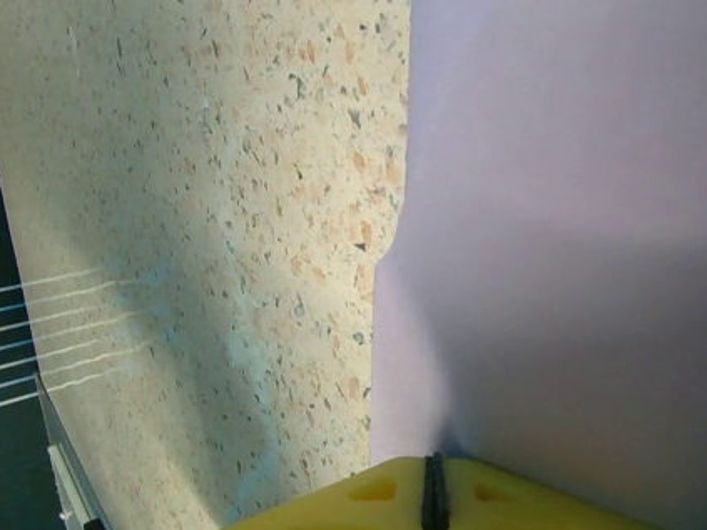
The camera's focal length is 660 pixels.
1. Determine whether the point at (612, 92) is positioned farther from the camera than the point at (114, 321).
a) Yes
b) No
b
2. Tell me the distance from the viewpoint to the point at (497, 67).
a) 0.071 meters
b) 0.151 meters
a
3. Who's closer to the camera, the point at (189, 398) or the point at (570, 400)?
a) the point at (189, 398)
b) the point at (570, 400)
b
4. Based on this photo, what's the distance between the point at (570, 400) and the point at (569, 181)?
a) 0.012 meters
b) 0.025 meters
b
